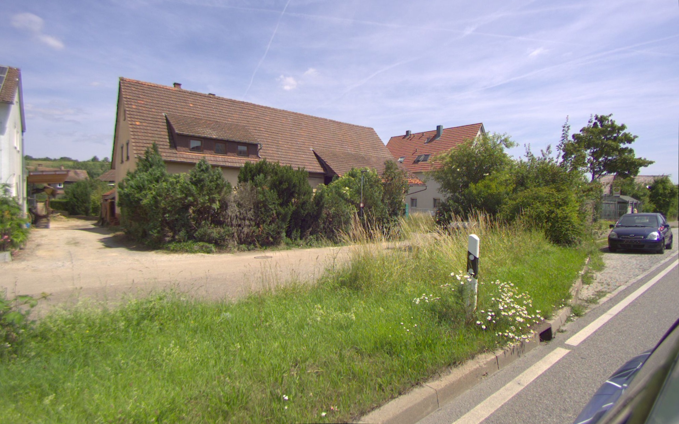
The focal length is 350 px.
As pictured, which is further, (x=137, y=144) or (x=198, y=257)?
(x=137, y=144)

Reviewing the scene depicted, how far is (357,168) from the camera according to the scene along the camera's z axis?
90.1ft

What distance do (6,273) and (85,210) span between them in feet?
138

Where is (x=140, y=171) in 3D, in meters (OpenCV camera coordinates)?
(-9.98, -1.78, 17.99)

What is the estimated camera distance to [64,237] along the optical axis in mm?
19400

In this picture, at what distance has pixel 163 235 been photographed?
50.9 ft

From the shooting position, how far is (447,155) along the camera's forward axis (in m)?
17.2

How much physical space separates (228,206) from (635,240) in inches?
644

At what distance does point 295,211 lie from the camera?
59.2 feet

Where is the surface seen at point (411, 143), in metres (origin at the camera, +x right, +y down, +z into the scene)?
(10.94, -8.82, 50.27)

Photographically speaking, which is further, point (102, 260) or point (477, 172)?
point (477, 172)

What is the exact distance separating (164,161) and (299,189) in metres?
9.87

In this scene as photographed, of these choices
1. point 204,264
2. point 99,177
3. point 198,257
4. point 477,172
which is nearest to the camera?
point 204,264

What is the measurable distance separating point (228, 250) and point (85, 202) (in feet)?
135

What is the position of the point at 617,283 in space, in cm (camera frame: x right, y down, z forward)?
(612, 158, 760)

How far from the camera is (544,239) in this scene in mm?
10745

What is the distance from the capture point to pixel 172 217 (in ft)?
49.3

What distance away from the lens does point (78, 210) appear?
45.5 metres

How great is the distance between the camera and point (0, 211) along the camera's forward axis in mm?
13867

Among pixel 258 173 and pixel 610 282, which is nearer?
pixel 610 282

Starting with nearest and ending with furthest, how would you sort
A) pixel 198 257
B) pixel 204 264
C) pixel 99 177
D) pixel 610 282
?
1. pixel 610 282
2. pixel 204 264
3. pixel 198 257
4. pixel 99 177

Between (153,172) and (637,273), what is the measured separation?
721 inches

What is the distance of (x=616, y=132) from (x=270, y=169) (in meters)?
24.3
